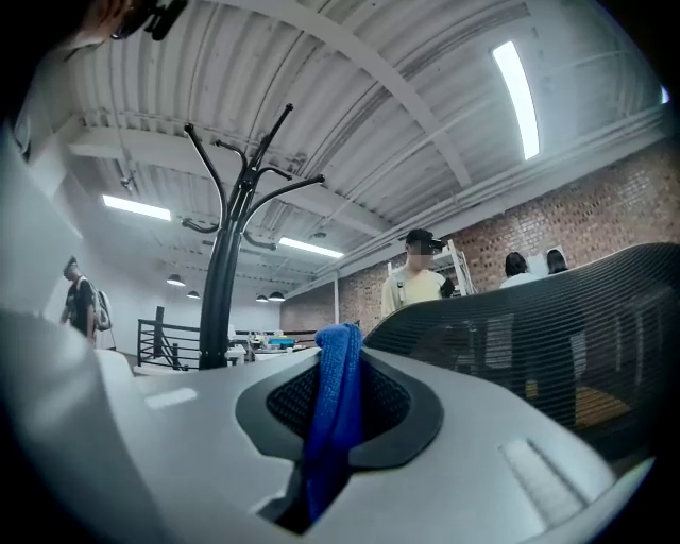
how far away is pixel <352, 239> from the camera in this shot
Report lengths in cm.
About 358 centimetres from the camera.
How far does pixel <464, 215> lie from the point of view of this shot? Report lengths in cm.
Maybe 212 centimetres.
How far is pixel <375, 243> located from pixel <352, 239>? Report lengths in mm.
I get 602 millimetres.
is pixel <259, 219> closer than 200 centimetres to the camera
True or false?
False.
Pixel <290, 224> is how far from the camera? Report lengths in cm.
About 305 centimetres.
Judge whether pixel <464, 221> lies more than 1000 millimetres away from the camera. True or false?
True.
